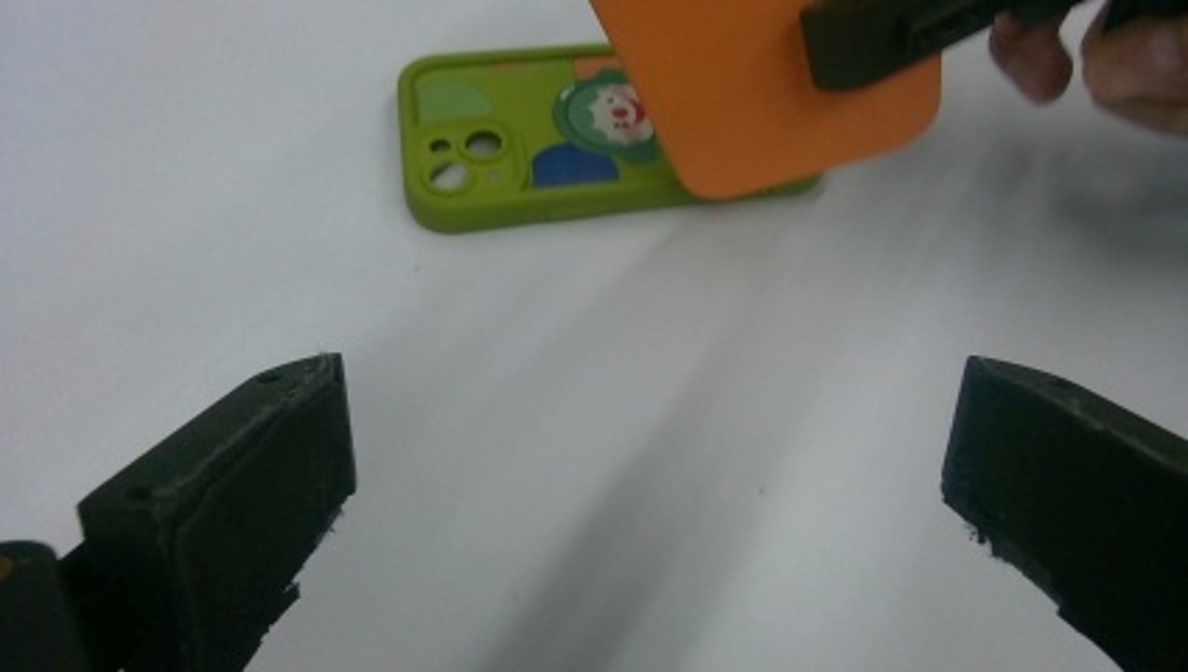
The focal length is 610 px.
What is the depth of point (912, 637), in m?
0.153
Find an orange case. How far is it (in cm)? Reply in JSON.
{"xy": [757, 133], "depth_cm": 16.4}
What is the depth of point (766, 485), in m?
0.169
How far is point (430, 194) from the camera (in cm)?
19.1
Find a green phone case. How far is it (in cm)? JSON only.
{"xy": [530, 147], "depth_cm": 20.6}
